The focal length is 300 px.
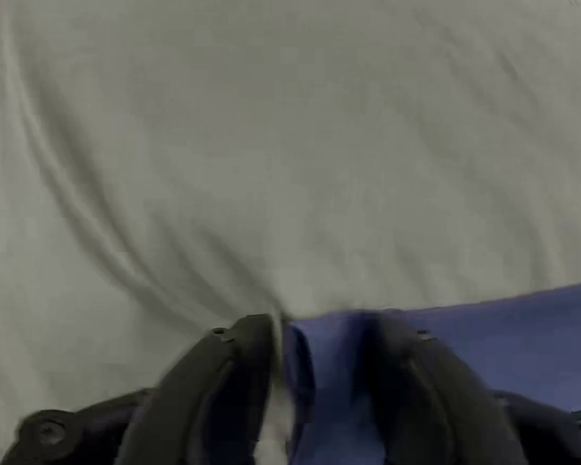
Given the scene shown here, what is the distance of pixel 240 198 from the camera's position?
0.12 metres

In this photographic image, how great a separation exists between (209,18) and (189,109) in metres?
0.07

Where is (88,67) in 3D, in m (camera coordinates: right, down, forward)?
(-0.139, -0.103, 0.155)

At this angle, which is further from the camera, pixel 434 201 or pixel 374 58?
pixel 374 58

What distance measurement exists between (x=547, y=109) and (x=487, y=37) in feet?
0.20

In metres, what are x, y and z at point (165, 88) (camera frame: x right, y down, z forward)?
(-0.069, -0.075, 0.143)

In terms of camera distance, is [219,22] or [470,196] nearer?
[470,196]

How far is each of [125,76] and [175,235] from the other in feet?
0.35

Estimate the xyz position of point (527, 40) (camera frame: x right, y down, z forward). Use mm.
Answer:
(161, -125, 135)

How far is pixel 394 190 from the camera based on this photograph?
120 millimetres

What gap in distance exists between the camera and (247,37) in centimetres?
14.8

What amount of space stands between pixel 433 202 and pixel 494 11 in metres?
0.17

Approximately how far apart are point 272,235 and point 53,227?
11.5cm

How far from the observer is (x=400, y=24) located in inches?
5.64

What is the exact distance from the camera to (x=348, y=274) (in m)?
0.12

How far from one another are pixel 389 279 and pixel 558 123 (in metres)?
0.13

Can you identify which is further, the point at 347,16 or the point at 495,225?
the point at 347,16

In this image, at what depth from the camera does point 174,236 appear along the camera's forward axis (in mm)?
124

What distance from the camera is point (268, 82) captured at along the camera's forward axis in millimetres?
138

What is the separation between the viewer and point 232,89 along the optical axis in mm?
138

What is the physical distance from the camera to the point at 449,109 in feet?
0.41
